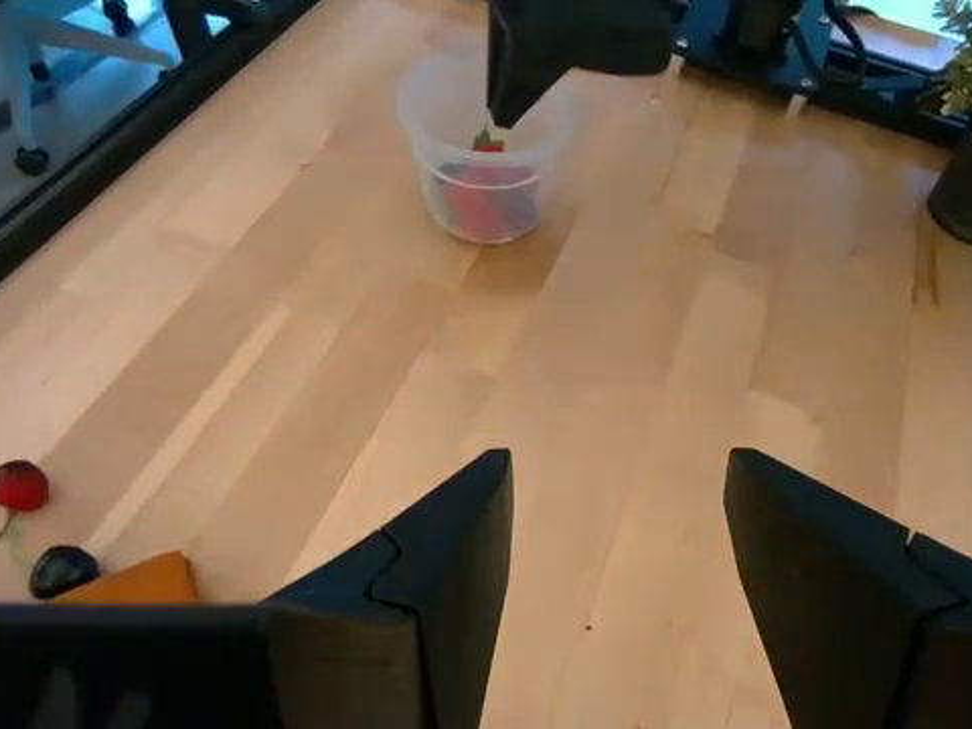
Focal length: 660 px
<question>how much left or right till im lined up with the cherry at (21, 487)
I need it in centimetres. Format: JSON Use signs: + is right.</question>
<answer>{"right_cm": -26}</answer>
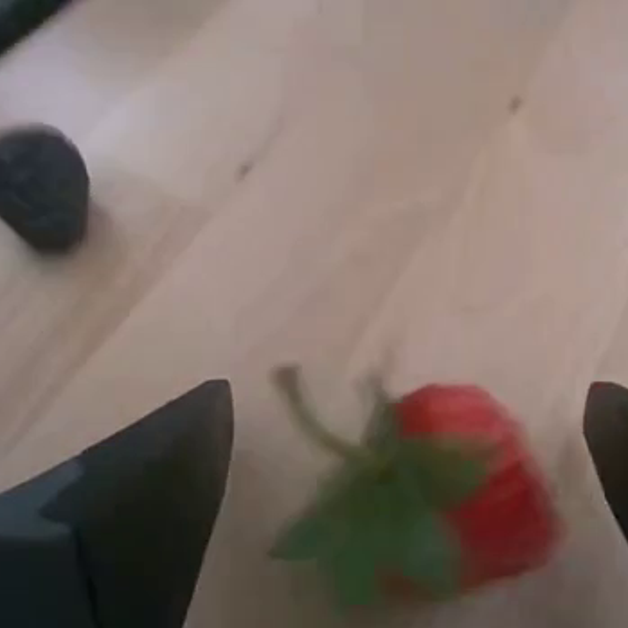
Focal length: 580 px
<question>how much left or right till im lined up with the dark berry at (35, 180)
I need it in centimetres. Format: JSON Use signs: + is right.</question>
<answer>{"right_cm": -8}</answer>
